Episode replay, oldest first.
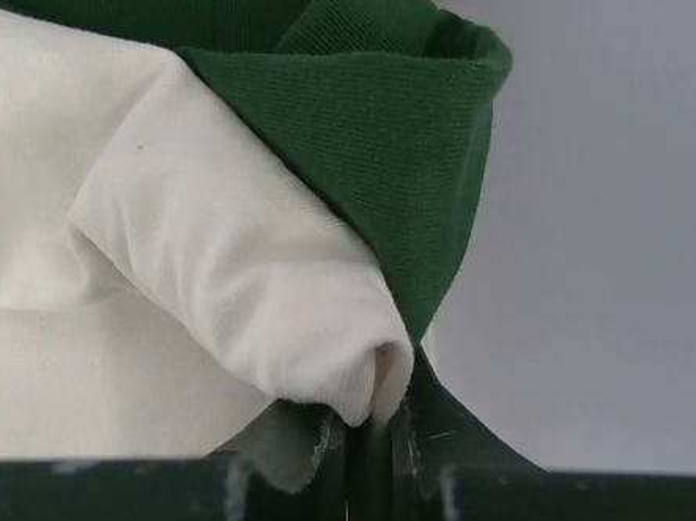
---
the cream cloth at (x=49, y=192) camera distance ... 17.6 cm.
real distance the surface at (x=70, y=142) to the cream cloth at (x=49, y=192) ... 1.6 cm.
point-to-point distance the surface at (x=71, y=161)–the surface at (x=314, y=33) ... 7.6 cm.
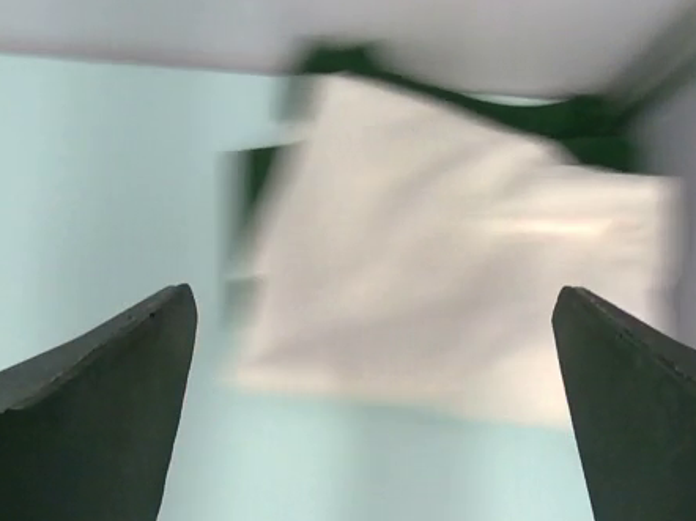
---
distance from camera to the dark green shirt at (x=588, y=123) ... 52.0 cm.
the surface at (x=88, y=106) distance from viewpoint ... 47.2 cm.
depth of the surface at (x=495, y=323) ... 47.3 cm.
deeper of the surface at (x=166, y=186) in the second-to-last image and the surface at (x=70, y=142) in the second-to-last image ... The surface at (x=70, y=142) in the second-to-last image.
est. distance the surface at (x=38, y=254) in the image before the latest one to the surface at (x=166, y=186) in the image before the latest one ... 5.8 cm.
